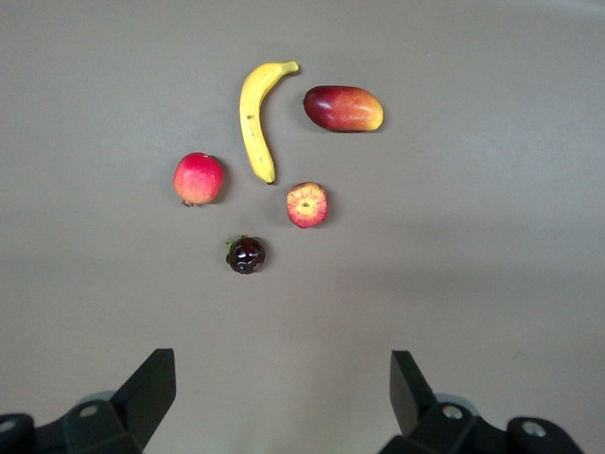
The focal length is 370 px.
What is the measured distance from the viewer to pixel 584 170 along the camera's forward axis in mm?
585

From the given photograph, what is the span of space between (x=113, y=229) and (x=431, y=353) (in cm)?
59.8

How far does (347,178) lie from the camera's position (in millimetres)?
605

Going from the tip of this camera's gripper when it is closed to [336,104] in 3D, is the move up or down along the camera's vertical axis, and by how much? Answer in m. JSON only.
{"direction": "up", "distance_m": 0.248}

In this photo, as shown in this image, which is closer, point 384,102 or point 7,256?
point 384,102

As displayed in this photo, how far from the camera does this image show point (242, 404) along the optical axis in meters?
0.676

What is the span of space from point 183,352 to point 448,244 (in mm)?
506

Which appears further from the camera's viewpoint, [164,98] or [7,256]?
[7,256]

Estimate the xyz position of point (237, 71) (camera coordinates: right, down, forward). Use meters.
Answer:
(-0.109, -0.256, 0.586)

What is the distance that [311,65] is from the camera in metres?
0.581

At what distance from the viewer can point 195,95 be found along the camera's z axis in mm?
595

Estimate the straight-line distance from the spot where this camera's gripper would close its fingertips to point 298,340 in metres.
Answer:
0.505

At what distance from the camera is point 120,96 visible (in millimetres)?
599

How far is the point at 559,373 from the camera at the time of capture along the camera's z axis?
0.639 metres

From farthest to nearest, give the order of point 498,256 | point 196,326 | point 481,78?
point 196,326, point 498,256, point 481,78

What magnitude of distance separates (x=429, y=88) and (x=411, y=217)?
0.206 meters

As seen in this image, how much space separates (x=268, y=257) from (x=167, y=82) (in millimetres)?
332

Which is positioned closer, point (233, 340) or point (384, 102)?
point (384, 102)

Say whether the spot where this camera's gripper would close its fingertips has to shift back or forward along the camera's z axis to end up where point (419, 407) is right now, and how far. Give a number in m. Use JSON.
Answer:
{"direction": "back", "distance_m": 0.050}

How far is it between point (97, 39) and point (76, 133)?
15.7 centimetres

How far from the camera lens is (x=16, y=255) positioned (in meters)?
0.649

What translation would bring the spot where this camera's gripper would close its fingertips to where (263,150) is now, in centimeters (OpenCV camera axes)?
(-5.6, -18.7, 40.8)

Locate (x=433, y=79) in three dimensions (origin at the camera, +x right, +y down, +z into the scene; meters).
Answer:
(0.202, -0.239, 0.575)

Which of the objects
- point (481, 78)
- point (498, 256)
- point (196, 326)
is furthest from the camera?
point (196, 326)

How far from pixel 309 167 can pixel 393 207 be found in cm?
15.4

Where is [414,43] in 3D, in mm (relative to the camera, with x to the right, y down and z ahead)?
(170, -294, 568)

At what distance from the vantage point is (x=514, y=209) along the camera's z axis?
0.599m
